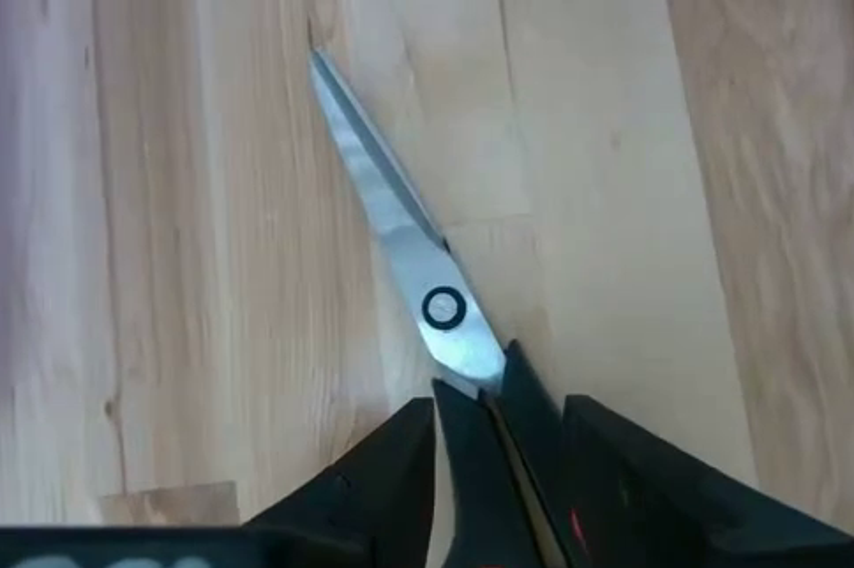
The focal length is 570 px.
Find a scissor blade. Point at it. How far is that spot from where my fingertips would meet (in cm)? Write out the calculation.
Where the fingertips would meet: pixel (505, 423), depth: about 11.0 cm
Scissor blade: pixel (461, 343), depth: about 14.3 cm
Ahead = object depth - fingertip depth = 14.3 - 11.0 = 3.3 cm
Right of the fingertips: about -0.8 cm
Down from the fingertips: about -1.4 cm
Straight-line distance = sqrt(ahead^2 + right^2 + down^2) = sqrt(3.3^2 + (-0.8)^2 + (-1.4)^2) = 3.7 cm
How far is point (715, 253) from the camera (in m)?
0.142
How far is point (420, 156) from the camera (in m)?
0.154
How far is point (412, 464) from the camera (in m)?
0.077
